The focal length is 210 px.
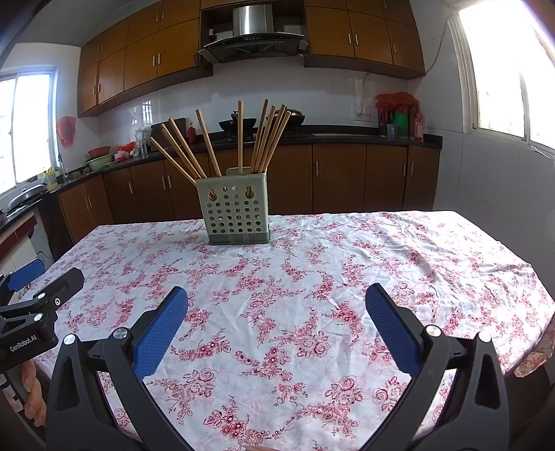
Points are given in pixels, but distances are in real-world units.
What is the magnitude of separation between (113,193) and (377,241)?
212.7 cm

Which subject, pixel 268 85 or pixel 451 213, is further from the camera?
pixel 268 85

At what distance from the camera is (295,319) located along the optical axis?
0.834 ft

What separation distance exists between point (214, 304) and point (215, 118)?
2.026 meters

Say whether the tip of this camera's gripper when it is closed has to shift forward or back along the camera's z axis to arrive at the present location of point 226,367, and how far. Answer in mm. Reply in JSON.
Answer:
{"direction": "forward", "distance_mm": 62}

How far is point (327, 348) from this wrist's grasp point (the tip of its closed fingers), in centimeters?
14.3

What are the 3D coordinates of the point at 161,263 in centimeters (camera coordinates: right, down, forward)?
(-22.8, 7.4, 37.6)

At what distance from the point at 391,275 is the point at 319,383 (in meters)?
0.215

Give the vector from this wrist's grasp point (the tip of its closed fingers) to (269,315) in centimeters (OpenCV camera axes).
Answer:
(-1.1, 8.1, 13.4)

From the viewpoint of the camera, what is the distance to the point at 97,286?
0.297 metres

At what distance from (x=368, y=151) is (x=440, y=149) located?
737 millimetres

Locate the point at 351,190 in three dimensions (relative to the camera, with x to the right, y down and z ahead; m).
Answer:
(0.575, -0.267, 1.579)

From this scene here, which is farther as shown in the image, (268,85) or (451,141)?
(268,85)

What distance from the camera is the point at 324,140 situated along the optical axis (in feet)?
4.649

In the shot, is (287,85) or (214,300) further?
(287,85)

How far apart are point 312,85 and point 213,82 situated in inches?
37.90

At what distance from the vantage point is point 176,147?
0.326m

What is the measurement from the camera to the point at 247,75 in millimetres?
1683

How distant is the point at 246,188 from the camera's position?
0.382 m

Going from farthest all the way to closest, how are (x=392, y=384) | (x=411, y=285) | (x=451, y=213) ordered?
(x=451, y=213) > (x=411, y=285) > (x=392, y=384)

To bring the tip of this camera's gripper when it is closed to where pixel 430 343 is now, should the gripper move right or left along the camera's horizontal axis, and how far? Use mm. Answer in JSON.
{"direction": "right", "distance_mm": 55}

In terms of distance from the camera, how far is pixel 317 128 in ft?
6.210

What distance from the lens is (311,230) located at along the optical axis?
47.6 cm

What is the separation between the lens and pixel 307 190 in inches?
62.47

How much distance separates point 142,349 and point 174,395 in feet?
0.547

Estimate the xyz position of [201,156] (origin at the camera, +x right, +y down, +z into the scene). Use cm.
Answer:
(-56.0, -51.4, 146.8)

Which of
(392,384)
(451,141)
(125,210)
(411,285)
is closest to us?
(392,384)
